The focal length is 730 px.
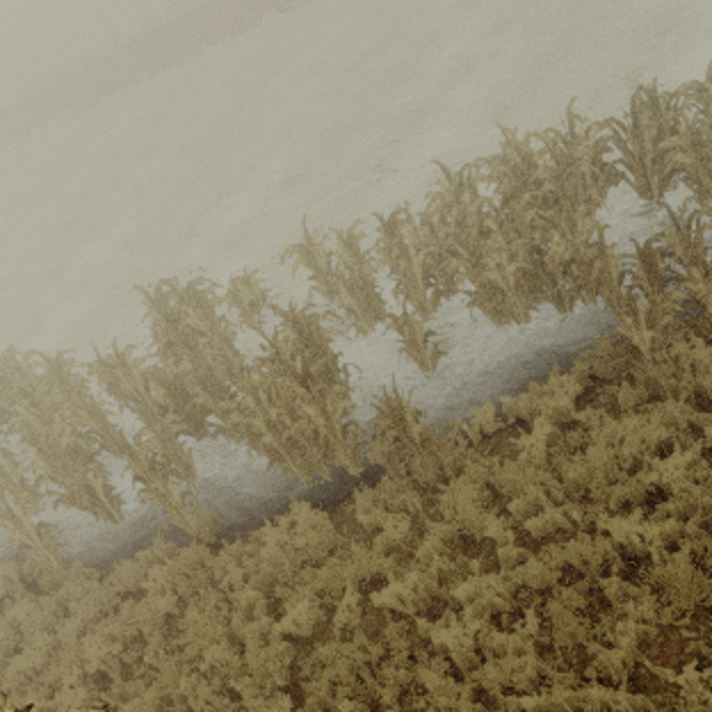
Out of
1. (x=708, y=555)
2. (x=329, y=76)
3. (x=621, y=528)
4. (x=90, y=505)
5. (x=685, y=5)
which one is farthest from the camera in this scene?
(x=329, y=76)

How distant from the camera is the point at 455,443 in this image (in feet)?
32.2

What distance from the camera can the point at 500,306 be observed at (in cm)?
1076

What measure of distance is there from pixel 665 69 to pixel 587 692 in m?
13.1

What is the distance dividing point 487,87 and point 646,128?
8.08 m

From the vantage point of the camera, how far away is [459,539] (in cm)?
873

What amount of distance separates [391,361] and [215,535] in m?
3.82

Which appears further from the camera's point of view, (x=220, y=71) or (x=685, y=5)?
(x=220, y=71)

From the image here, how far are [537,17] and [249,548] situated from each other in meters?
17.1

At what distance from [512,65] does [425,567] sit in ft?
47.5

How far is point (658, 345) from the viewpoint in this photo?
350 inches

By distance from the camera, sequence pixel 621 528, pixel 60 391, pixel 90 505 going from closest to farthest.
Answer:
pixel 621 528, pixel 90 505, pixel 60 391

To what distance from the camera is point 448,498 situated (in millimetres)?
8834

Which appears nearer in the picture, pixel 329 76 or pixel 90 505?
pixel 90 505

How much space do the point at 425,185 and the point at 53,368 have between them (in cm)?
876

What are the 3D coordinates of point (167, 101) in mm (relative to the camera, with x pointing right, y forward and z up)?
(-8477, 31197, 11448)

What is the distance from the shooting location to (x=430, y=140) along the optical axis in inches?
699

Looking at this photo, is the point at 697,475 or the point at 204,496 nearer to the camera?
the point at 697,475

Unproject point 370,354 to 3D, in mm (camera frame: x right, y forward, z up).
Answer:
(144, 12148, 47)

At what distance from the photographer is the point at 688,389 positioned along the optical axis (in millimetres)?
8878
